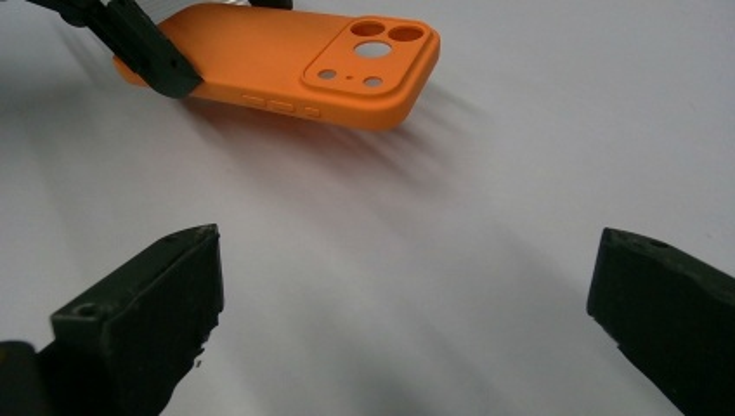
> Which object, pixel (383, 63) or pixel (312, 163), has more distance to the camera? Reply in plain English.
Pixel (312, 163) sits farther back.
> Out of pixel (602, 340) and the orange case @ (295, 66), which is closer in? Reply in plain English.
Pixel (602, 340) is in front.
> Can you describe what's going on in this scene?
An orange phone case with camera cutouts is being held by a dark gripper near the top left, above a plain, pale surface. Two dark gripper jaws, spread apart, come in from the lower left and lower right. Soft shadows fall across the otherwise empty surface.
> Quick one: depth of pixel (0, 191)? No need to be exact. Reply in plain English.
Approximately 21 cm.
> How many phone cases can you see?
There is one phone case.
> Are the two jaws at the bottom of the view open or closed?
They are open, with a wide gap between them.
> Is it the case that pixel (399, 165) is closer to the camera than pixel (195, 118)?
Yes.
